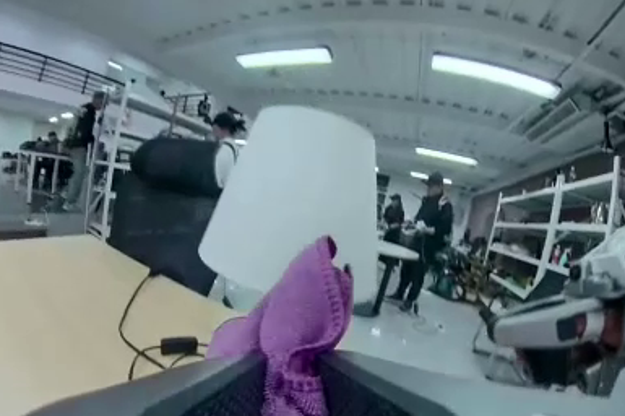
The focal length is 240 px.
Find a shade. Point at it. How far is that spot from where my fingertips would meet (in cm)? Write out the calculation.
Where the fingertips would meet: at (305, 341), depth ≈ 11.0 cm
Shade: at (301, 182), depth ≈ 20.1 cm
Ahead = object depth − fingertip depth = 20.1 − 11.0 = 9.1 cm
Right of the fingertips ≈ 0.2 cm
Down from the fingertips ≈ -9.2 cm
Straight-line distance = √(ahead² + right² + down²) = √(9.1² + 0.2² + (-9.2)²) = 12.9 cm
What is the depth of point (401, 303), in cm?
303.0
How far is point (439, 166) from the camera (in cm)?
459.1
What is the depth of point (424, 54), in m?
2.135
